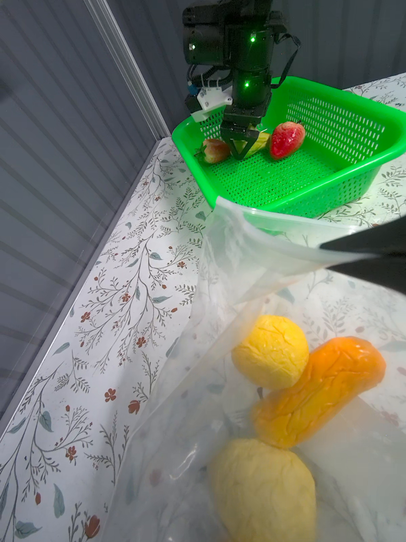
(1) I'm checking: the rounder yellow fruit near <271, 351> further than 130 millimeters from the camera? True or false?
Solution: true
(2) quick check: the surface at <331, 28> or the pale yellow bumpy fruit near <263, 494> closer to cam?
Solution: the pale yellow bumpy fruit near <263, 494>
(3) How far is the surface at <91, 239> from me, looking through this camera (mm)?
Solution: about 530 millimeters
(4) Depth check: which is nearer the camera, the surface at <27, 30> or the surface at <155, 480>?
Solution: the surface at <155, 480>
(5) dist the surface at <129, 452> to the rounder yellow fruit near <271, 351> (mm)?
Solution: about 211 millimeters
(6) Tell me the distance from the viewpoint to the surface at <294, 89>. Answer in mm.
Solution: about 453 millimeters
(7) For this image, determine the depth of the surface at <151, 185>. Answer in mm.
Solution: about 579 millimeters
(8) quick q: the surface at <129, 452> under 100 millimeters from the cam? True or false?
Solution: false
